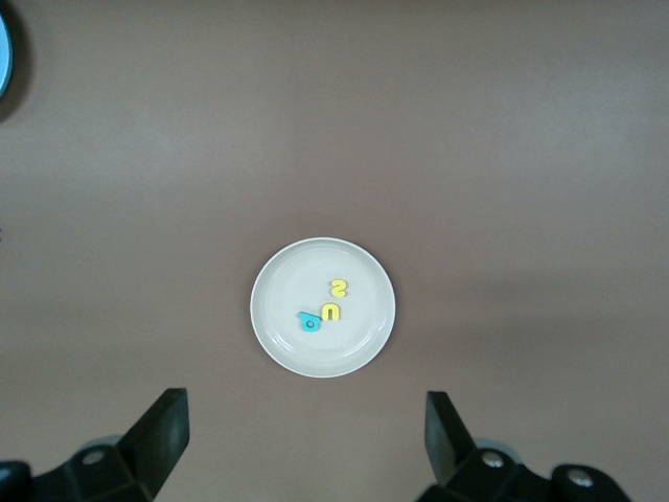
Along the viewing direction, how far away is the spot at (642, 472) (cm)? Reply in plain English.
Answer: Roughly 61.2 centimetres from the viewpoint.
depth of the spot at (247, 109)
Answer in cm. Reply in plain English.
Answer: 54.0 centimetres or so.
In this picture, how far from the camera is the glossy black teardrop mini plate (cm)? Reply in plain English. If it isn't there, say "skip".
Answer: skip
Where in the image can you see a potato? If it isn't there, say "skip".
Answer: skip
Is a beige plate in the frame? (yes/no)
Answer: yes
